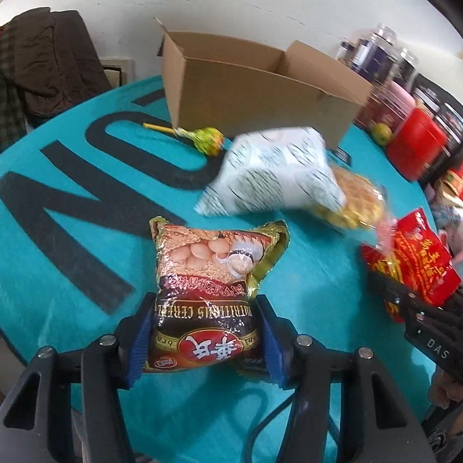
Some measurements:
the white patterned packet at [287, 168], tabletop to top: 5.8 cm
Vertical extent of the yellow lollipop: 2.3 cm
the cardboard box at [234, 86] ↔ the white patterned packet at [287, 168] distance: 9.6 cm
